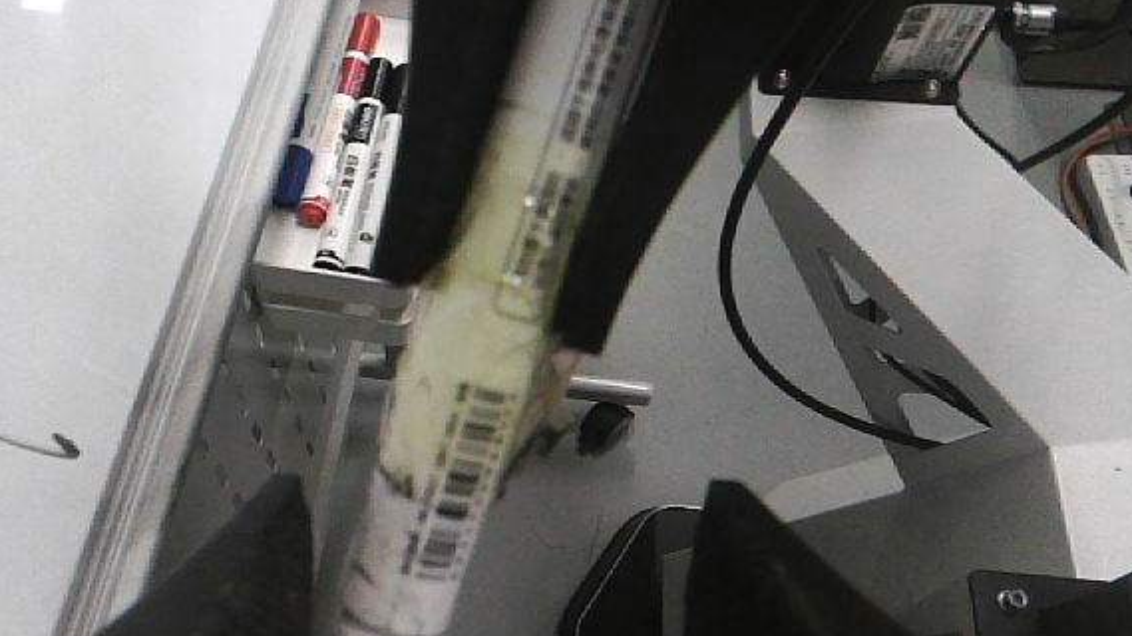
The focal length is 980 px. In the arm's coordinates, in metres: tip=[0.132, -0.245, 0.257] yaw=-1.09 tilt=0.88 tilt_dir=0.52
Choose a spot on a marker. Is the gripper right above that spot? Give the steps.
Marker: pixel (464, 426)
Where the gripper would land: (503, 547)
Gap right in the picture ≈ -0.003 m
Gap up in the picture ≈ 0.006 m
Picture right, in the arm's axes = (cos(yaw), sin(yaw)) = (cos(-1.09), sin(-1.09)) = (0.462, -0.887)
Picture up, in the arm's axes = (-sin(yaw), cos(yaw)) = (0.887, 0.462)
Move = gap right × picture right + gap up × picture up = -0.003 × (0.462, -0.887) + 0.006 × (0.887, 0.462) = (0.004, 0.005) m
Target = tip + move = (0.132, -0.245) + (0.004, 0.005) = (0.136, -0.240) m
Distance to move = √(0.004² + 0.005²) = 0.006 m
Lined up (within 0.02 m)? 0.006 < 0.02, so yes
